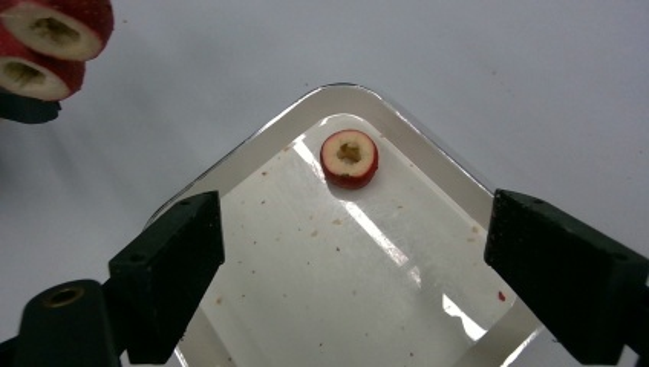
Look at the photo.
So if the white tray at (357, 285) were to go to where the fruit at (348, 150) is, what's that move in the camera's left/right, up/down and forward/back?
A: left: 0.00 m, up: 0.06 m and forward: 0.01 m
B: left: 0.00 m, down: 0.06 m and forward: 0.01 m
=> A
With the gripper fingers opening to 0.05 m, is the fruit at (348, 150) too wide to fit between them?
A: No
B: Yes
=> A
